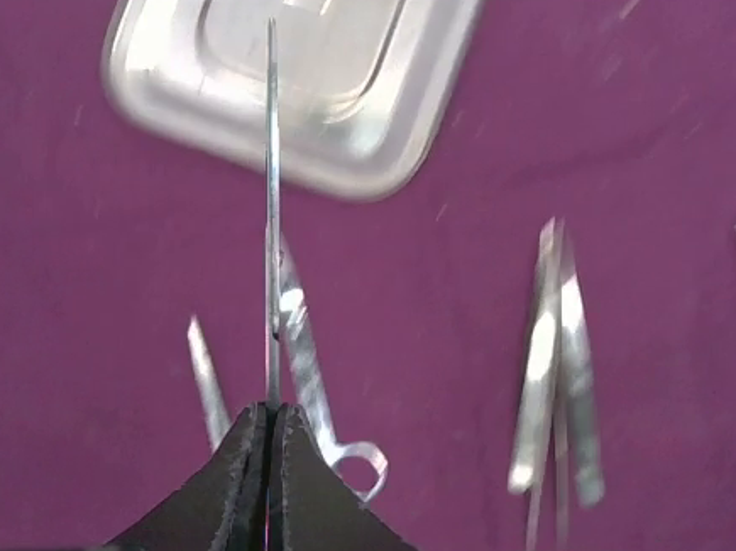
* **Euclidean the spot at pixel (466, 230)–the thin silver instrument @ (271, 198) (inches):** 3.9
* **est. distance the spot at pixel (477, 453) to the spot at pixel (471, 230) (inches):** 4.4
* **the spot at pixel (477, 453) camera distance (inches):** 13.1
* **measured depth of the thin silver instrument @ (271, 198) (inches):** 12.8
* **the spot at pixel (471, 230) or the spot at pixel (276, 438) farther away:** spot at pixel (471, 230)
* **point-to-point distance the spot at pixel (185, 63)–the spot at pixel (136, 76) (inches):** 1.0
